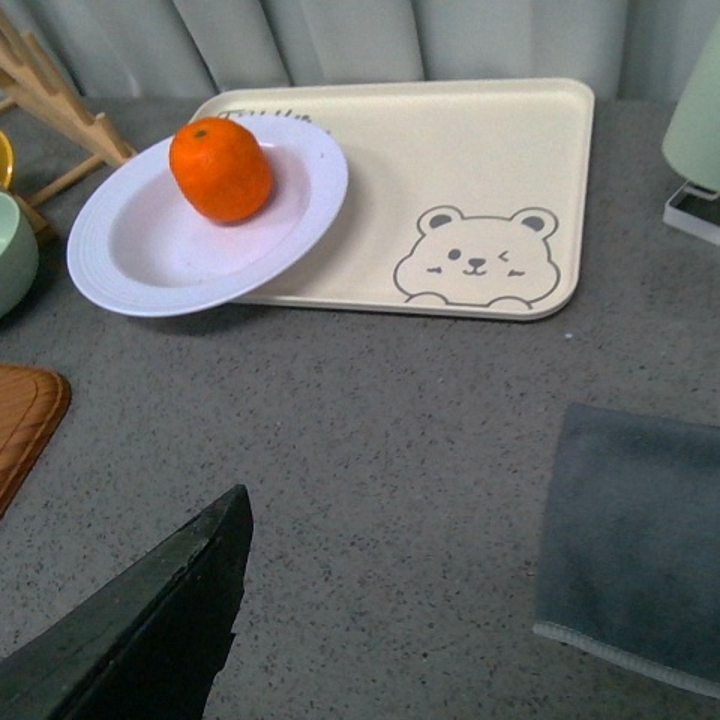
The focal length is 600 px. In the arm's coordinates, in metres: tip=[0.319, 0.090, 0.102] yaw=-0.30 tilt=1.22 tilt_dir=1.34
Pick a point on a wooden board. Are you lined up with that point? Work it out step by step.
Wooden board: at (8, 405)
Going straight down, the gripper lands at: (537, 718)
Offset right in the image ≈ -0.340 m
Offset up in the image ≈ 0.187 m
Image right, in the arm's axes = (cos(yaw), sin(yaw)) = (cos(-0.30), sin(-0.30)) = (0.955, -0.296)
Image up, in the arm's axes = (-sin(yaw), cos(yaw)) = (0.296, 0.955)
Move = offset right * image right + offset up * image up = -0.340 * (0.955, -0.296) + 0.187 * (0.296, 0.955) = (-0.269, 0.279) m
Goal = tip + move = (0.319, 0.090) + (-0.269, 0.279) = (0.050, 0.369) m
Length of the move = sqrt((-0.269)^2 + 0.279^2) = 0.388 m
Lined up (within 0.02 m)? 0.388 >= 0.02, so no
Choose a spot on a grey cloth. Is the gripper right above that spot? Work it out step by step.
Grey cloth: at (645, 578)
Going straight down, the gripper lands at: (537, 718)
Offset right in the image ≈ 0.057 m
Offset up in the image ≈ 0.054 m
Image right, in the arm's axes = (cos(yaw), sin(yaw)) = (cos(-0.30), sin(-0.30)) = (0.955, -0.296)
Image up, in the arm's axes = (-sin(yaw), cos(yaw)) = (0.296, 0.955)
Move = offset right * image right + offset up * image up = 0.057 * (0.955, -0.296) + 0.054 * (0.296, 0.955) = (0.070, 0.035) m
Goal = tip + move = (0.319, 0.090) + (0.070, 0.035) = (0.389, 0.125) m
Length of the move = sqrt(0.070^2 + 0.035^2) = 0.078 m
Lined up (within 0.02 m)? 0.078 >= 0.02, so no
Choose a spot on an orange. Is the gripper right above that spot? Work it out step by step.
Orange: at (221, 171)
Going straight down, the gripper lands at: (537, 718)
Offset right in the image ≈ -0.196 m
Offset up in the image ≈ 0.345 m
Image right, in the arm's axes = (cos(yaw), sin(yaw)) = (cos(-0.30), sin(-0.30)) = (0.955, -0.296)
Image up, in the arm's axes = (-sin(yaw), cos(yaw)) = (0.296, 0.955)
Move = offset right * image right + offset up * image up = -0.196 * (0.955, -0.296) + 0.345 * (0.296, 0.955) = (-0.085, 0.387) m
Goal = tip + move = (0.319, 0.090) + (-0.085, 0.387) = (0.234, 0.477) m
Length of the move = sqrt((-0.085)^2 + 0.387^2) = 0.396 m
Lined up (within 0.02 m)? 0.396 >= 0.02, so no
